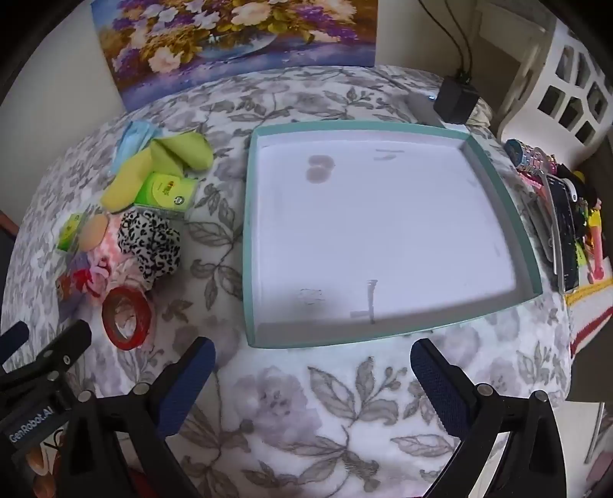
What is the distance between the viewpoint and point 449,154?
0.249 m

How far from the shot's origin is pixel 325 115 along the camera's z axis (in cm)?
27.7

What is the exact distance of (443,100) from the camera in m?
0.220

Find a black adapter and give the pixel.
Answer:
[458,100]

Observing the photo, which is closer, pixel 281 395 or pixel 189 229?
pixel 281 395

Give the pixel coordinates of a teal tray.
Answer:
(249, 229)

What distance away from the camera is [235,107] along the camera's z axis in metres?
0.293

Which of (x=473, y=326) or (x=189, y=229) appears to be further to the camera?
(x=189, y=229)

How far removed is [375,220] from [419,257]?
5.5 cm

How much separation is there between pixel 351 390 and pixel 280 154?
0.249 meters

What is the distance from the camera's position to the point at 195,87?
0.345 m

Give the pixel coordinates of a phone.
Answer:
[565, 229]

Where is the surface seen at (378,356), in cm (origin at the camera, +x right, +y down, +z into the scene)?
(5.5, 6.9, 17.5)

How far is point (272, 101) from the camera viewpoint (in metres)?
0.293

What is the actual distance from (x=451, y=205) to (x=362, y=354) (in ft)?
0.605

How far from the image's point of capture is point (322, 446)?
15.0cm

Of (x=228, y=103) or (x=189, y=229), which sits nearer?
(x=189, y=229)

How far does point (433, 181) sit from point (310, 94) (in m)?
0.235

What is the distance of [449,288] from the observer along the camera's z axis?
19.0 centimetres

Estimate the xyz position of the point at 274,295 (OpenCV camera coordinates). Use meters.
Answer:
(-0.030, 0.021, 0.193)
